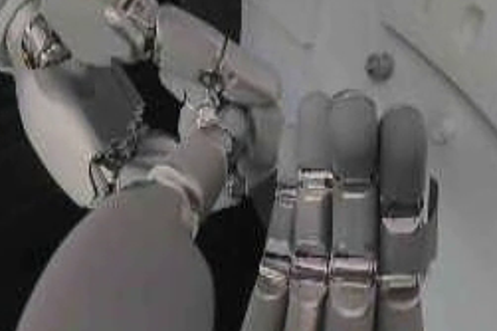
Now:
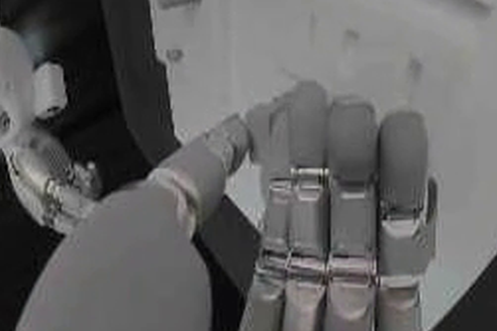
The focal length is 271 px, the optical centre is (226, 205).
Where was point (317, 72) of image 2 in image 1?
[428, 40]
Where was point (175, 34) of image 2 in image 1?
out of view
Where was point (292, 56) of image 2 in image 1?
[400, 15]
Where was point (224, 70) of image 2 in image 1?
[316, 12]
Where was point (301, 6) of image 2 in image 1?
out of view
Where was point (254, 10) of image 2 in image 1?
out of view
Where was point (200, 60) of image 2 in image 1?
out of view
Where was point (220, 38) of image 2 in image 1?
out of view
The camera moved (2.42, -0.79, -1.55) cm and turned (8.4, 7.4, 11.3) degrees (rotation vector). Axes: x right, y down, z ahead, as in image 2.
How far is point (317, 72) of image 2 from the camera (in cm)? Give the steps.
In image 1: (428, 40)
Lens distortion: too large to triangulate
Estimated depth ≈ 14.9 cm
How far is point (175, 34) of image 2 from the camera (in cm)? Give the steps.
In image 1: out of view, so can't triangulate
Estimated depth ≈ 25.4 cm
